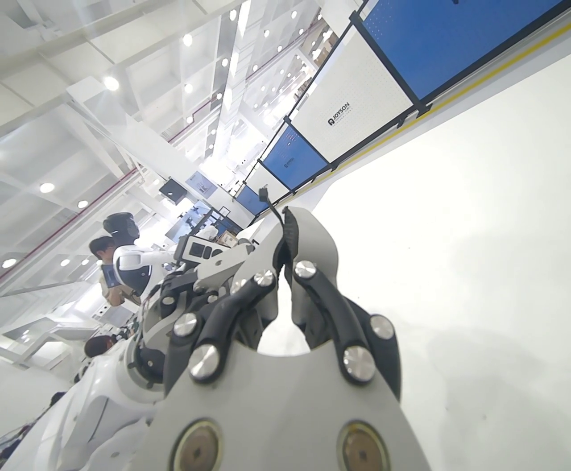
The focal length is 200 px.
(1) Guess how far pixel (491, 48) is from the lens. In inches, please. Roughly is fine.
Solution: 58
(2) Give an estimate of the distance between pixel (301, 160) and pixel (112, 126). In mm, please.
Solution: 2950
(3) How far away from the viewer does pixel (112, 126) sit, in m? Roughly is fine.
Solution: 3.06
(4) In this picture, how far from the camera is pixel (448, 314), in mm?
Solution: 175
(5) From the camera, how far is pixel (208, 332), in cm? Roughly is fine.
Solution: 7
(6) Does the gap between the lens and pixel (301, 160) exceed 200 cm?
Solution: yes
